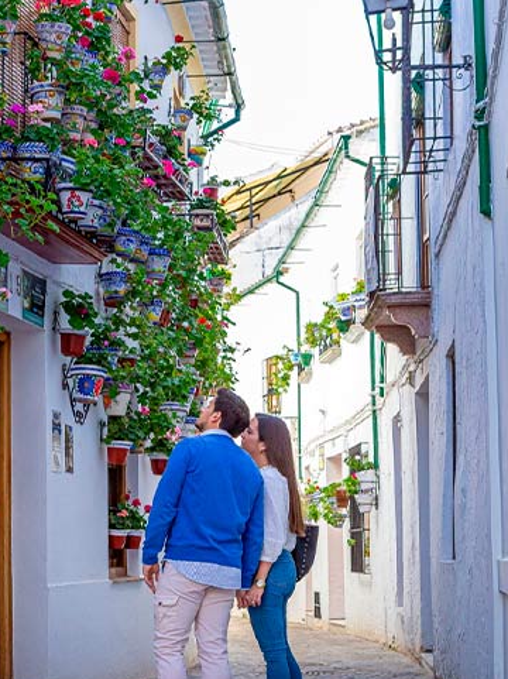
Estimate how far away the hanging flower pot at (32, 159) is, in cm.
904.7
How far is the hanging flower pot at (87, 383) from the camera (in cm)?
1085.2
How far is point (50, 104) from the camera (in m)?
9.523
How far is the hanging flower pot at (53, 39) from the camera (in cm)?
996.9
